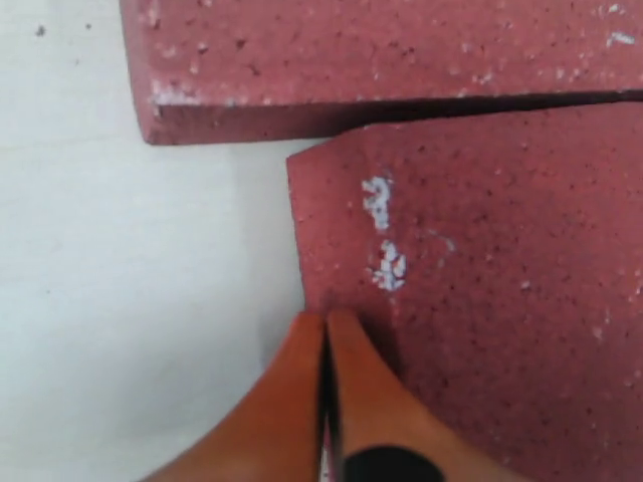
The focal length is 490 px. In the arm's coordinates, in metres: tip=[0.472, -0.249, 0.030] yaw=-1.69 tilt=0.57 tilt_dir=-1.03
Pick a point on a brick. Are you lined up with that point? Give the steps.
Brick: at (487, 266)
Where the gripper would land: (271, 320)
Gap right in the image ~ 0.033 m
Gap up in the image ~ 0.021 m
Image right, in the arm's axes = (cos(yaw), sin(yaw)) = (cos(-1.69), sin(-1.69)) = (-0.119, -0.993)
Image up, in the arm's axes = (-sin(yaw), cos(yaw)) = (0.993, -0.119)
Move = gap right * image right + gap up * image up = 0.033 * (-0.119, -0.993) + 0.021 * (0.993, -0.119) = (0.017, -0.035) m
Target = tip + move = (0.472, -0.249) + (0.017, -0.035) = (0.489, -0.284) m
Distance to move = sqrt(0.017**2 + (-0.035)**2) = 0.039 m
Lined up (within 0.02 m)? 0.039 >= 0.02, so no
